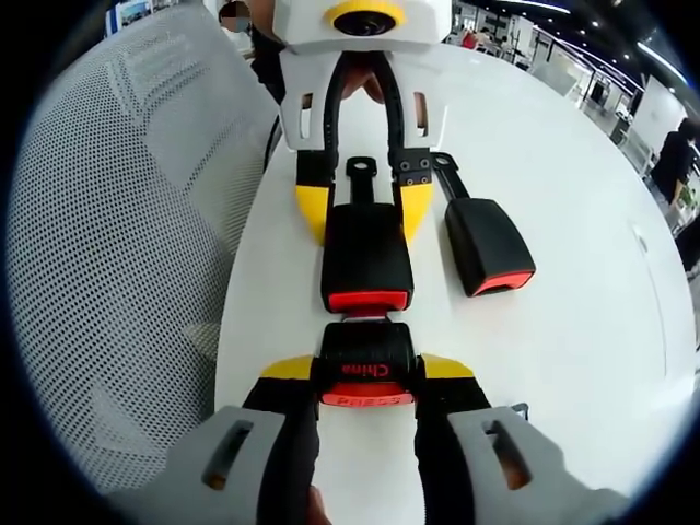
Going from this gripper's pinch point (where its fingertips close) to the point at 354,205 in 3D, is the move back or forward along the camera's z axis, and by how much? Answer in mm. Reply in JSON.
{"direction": "forward", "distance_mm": 29}

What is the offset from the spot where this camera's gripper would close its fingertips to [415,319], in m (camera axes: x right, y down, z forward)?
(0.032, -0.025, 0.014)

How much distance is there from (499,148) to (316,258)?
282mm

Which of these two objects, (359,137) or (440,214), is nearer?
(440,214)

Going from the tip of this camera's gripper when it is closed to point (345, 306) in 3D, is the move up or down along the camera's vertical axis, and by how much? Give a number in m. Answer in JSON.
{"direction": "up", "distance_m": 0.036}

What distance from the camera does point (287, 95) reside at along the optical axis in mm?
99

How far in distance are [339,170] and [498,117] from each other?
0.322 m

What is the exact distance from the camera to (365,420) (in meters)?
0.109

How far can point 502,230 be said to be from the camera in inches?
5.43

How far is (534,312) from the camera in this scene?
0.138 m

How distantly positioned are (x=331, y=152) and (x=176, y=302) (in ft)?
0.500

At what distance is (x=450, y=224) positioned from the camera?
0.162 metres

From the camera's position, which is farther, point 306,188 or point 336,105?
point 306,188

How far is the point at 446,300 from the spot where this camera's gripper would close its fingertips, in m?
0.069

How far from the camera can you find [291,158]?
0.741 ft

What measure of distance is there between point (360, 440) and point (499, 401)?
9.1 centimetres

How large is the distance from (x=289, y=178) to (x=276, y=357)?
0.161 metres

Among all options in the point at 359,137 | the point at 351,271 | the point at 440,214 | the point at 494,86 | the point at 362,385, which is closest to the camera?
the point at 362,385

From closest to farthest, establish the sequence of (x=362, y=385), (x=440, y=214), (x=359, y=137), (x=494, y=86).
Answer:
(x=362, y=385), (x=440, y=214), (x=359, y=137), (x=494, y=86)

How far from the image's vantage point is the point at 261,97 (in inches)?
8.53

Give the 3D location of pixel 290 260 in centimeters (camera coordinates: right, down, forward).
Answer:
(-4.8, -0.1, 16.2)

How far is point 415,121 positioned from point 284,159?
16.3cm

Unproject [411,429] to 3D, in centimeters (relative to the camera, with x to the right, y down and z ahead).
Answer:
(3.1, 9.6, 10.5)

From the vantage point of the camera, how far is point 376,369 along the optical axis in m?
0.104

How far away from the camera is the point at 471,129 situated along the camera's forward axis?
0.263 metres

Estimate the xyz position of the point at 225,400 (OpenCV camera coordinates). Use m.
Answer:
(-0.084, 0.088, 0.110)

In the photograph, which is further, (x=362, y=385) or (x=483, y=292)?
(x=483, y=292)
